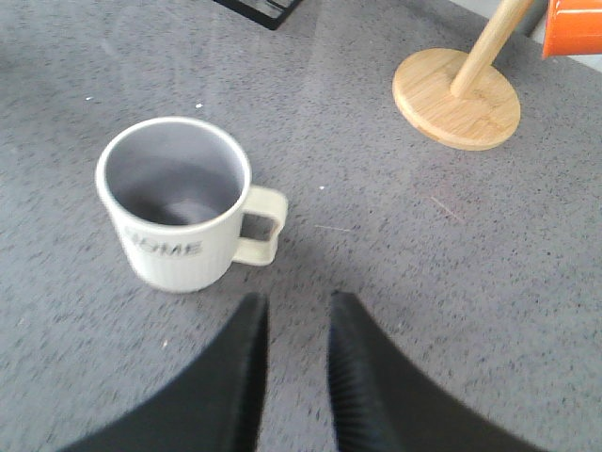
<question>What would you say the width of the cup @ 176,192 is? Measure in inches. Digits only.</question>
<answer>3.4</answer>
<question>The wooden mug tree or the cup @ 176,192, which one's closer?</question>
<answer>cup</answer>
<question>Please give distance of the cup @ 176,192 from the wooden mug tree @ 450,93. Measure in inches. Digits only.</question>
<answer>11.9</answer>
